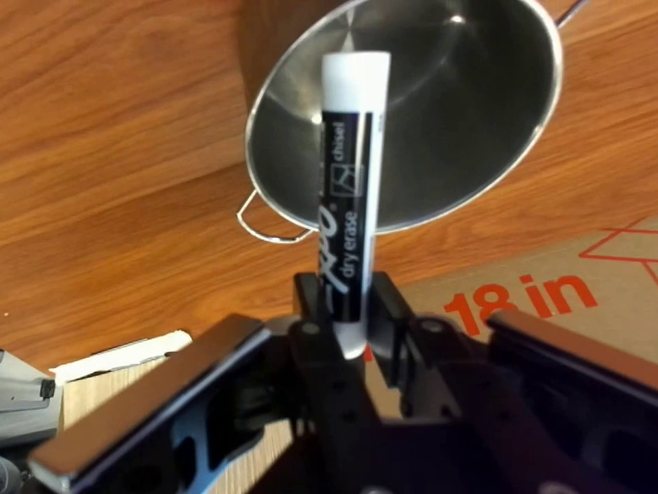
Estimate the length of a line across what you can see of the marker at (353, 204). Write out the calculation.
Actual size ≈ 1.7 cm
Edges: (320, 202), (378, 206)
Size in the image = √((378 - 320)² + (206 - 202)²) = 58 px
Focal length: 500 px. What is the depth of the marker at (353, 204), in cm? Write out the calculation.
Distance from the camera = focal length · actual size / size in the image = 500 · 1.7 / 58 = 14.7 cm
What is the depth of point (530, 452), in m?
0.08
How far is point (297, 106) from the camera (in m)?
0.21
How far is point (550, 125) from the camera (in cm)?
24.3
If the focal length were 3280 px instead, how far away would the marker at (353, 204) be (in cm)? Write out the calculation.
Distance from the camera = focal length · actual size / size in the image = 3280 · 1.7 / 58 = 96.1 cm
